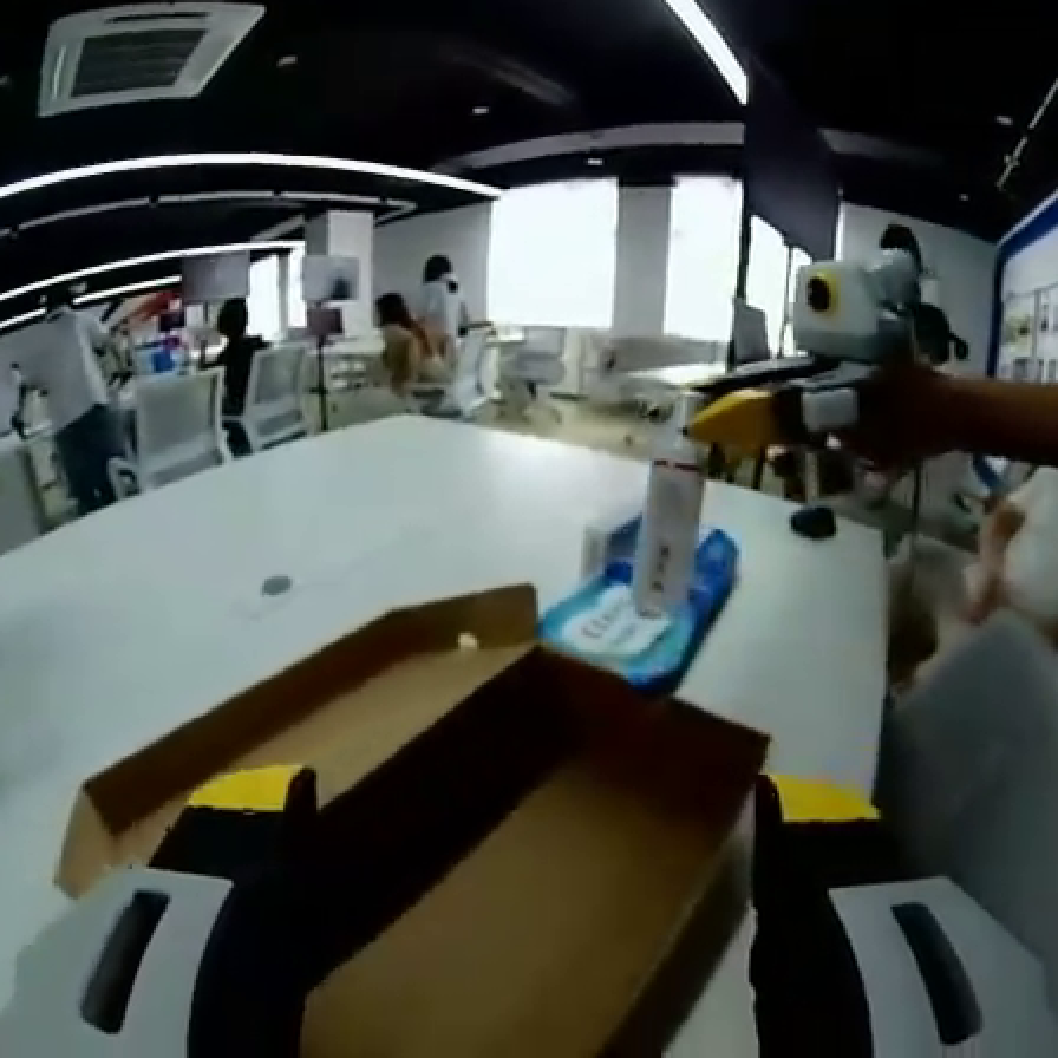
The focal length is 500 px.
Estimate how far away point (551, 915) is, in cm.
22.0
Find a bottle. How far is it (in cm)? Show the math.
Position in the image: (676, 485)
Endpoints: (656, 612), (691, 392)
Span in pixels = sqrt((691 - 656)^2 + (612 - 392)^2) = 223 px
Actual span: about 12.2 cm
Distance from the camera = focal length * actual span / span in pixels = 500 * 12.2 / 223 = 27.4 cm
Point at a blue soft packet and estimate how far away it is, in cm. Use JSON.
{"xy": [596, 622], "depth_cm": 42.3}
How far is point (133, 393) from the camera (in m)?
1.454
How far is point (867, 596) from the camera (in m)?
0.530
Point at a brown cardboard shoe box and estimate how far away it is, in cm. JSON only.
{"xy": [527, 815], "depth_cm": 28.4}
